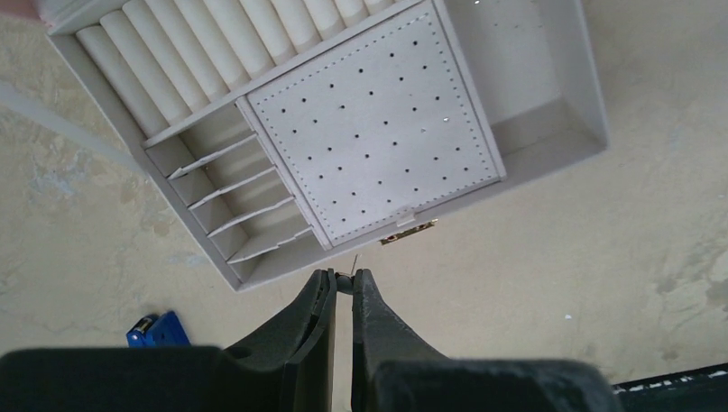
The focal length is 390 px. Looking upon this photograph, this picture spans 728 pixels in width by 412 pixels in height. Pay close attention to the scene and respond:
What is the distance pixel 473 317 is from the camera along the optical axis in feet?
1.12

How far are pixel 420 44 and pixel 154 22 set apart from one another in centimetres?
13.2

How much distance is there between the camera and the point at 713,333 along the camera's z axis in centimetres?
33.2

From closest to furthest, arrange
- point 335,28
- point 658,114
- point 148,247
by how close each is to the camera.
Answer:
point 335,28 < point 658,114 < point 148,247

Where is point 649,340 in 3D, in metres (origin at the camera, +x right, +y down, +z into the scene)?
(0.255, 0.120, 0.339)

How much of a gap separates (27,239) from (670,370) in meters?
0.59

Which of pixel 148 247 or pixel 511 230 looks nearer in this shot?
pixel 511 230

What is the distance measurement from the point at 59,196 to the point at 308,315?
12.76 inches

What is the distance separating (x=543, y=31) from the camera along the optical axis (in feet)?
0.67

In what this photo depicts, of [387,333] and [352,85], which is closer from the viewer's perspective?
[387,333]

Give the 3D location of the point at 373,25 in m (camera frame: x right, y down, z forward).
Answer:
(0.005, -0.084, 0.181)

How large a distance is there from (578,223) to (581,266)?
4.1cm

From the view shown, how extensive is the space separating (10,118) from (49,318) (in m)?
0.20

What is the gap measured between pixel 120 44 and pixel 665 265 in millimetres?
404

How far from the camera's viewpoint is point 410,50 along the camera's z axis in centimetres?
18.4

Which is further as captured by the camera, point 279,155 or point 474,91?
point 279,155

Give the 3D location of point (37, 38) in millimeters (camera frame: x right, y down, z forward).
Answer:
(-222, -114, 264)

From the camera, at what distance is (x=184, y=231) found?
321 mm

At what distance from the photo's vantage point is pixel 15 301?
365 millimetres

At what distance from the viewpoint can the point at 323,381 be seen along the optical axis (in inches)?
2.78

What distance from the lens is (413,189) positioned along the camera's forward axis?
0.21 m

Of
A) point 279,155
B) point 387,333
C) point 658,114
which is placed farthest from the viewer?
point 658,114

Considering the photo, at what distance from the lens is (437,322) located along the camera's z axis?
1.131 feet
